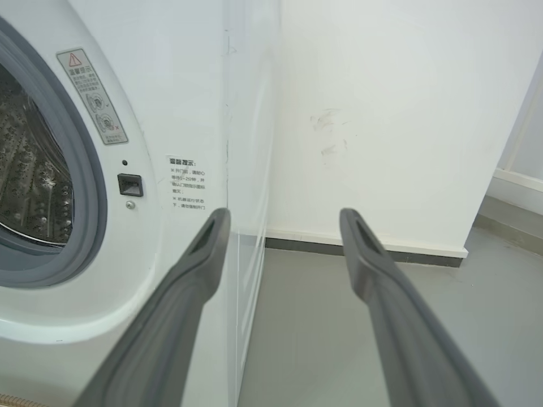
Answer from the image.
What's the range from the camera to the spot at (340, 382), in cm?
Approx. 58.8 centimeters.
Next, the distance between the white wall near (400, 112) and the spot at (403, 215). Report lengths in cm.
Approx. 33.0 centimeters.
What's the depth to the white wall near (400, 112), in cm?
Approx. 77.1 centimeters.
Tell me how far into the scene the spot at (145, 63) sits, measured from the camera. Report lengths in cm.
Approx. 20.8 centimeters.
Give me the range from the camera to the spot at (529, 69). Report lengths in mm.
Approx. 679 millimeters.
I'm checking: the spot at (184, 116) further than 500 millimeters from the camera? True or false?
False.
